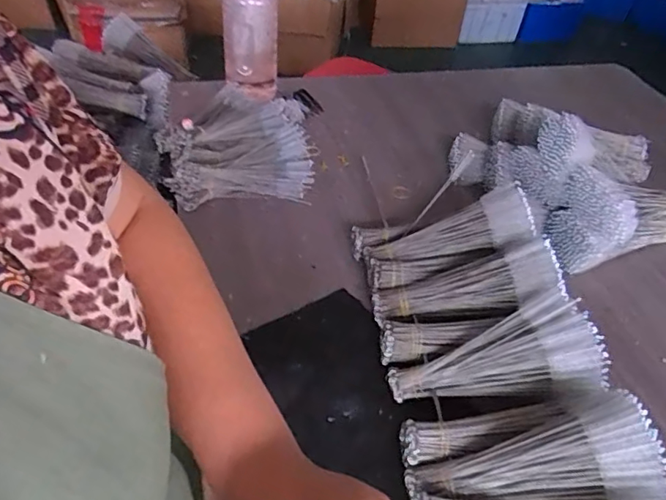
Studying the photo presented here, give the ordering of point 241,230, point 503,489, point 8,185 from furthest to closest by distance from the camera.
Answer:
point 241,230
point 503,489
point 8,185

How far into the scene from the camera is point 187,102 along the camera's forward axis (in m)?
1.146

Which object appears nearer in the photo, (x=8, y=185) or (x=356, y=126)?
(x=8, y=185)

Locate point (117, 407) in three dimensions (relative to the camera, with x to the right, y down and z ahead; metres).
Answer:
(-0.078, 0.057, 0.199)

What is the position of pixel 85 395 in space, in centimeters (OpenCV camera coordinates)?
(-8.5, 5.0, 18.7)

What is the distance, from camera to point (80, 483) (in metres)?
0.172

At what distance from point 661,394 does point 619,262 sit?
23.8 cm

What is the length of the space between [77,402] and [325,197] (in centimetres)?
77.5

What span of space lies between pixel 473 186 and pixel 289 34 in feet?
5.913

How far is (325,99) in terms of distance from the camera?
3.812 feet

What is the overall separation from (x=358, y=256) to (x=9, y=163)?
650 millimetres

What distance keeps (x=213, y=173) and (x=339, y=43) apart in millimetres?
1866

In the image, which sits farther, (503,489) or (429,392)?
(429,392)

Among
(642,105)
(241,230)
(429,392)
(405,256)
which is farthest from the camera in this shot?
(642,105)

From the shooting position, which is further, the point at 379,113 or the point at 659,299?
the point at 379,113

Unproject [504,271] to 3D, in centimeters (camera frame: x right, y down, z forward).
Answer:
(21.8, 2.7, 68.1)

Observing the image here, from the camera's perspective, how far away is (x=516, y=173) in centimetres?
91.0

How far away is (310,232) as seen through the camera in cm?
87.3

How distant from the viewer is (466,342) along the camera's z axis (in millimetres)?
659

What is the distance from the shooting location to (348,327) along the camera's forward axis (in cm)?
72.8

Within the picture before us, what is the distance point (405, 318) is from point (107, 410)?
0.545 meters

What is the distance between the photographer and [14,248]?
0.188 meters

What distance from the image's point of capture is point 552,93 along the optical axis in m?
1.362
